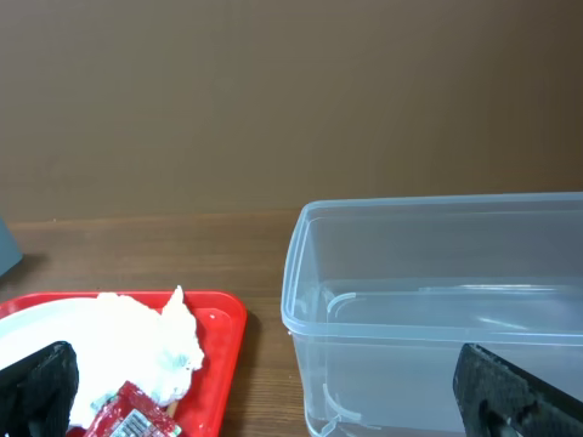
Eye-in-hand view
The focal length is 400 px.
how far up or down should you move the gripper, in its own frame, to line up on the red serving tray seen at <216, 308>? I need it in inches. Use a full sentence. For the arm to point straight at the red serving tray seen at <216, 308>, its up/down shift in the end effector's frame is 7.3 in down.
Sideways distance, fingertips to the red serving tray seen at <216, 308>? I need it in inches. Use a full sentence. In the left-right direction, the red serving tray seen at <216, 308> is displaced from the claw by 2.1 in left.
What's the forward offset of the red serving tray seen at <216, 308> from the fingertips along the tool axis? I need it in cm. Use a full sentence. Along the tool axis, the red serving tray seen at <216, 308> sits beyond the tool tip by 26.2 cm.
